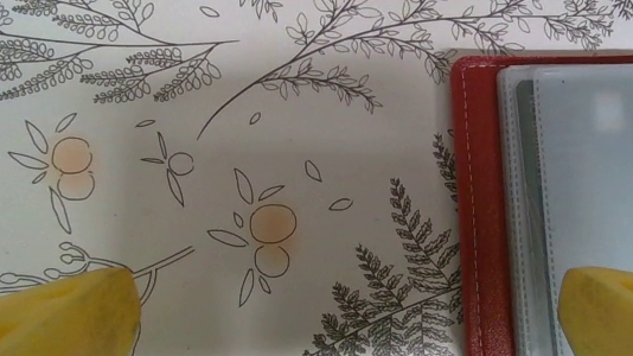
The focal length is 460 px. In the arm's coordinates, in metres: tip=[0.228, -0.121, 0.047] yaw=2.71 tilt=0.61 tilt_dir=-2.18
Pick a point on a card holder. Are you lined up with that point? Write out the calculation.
Card holder: at (615, 166)
Where the gripper would land if lowered vertically: (349, 259)
Offset right in the picture: about 0.080 m
Offset up in the picture: about 0.025 m
Picture right, in the arm's axes = (cos(yaw), sin(yaw)) = (cos(2.71), sin(2.71)) = (-0.908, 0.418)
Picture up, in the arm's axes = (-sin(yaw), cos(yaw)) = (-0.418, -0.908)
Move = offset right * picture right + offset up * picture up = 0.080 * (-0.908, 0.418) + 0.025 * (-0.418, -0.908) = (-0.083, 0.011) m
New position = tip + move = (0.228, -0.121) + (-0.083, 0.011) = (0.145, -0.110) m
Length of the move = sqrt((-0.083)^2 + 0.011^2) = 0.084 m
Lined up (within 0.02 m)? 0.084 >= 0.02, so no
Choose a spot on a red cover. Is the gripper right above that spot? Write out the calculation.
Red cover: at (486, 271)
Where the gripper would land if lowered vertically: (349, 259)
Offset right in the picture: about 0.038 m
Offset up in the picture: about -0.003 m
Picture right, in the arm's axes = (cos(yaw), sin(yaw)) = (cos(2.71), sin(2.71)) = (-0.908, 0.418)
Picture up, in the arm's axes = (-sin(yaw), cos(yaw)) = (-0.418, -0.908)
Move = offset right * picture right + offset up * picture up = 0.038 * (-0.908, 0.418) + (-0.003) * (-0.418, -0.908) = (-0.033, 0.019) m
New position = tip + move = (0.228, -0.121) + (-0.033, 0.019) = (0.195, -0.102) m
Length of the move = sqrt((-0.033)^2 + 0.019^2) = 0.038 m
Lined up (within 0.02 m)? 0.038 >= 0.02, so no
